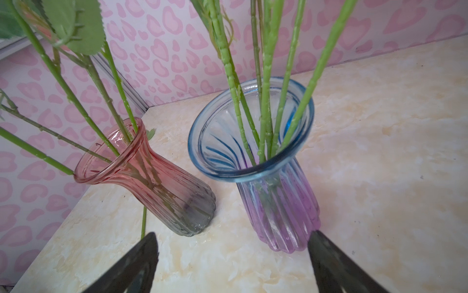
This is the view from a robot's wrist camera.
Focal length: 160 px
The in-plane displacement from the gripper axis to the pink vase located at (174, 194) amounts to 9.0 centimetres to the left and 9.4 centimetres down.
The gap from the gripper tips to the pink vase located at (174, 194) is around 19.2 centimetres.
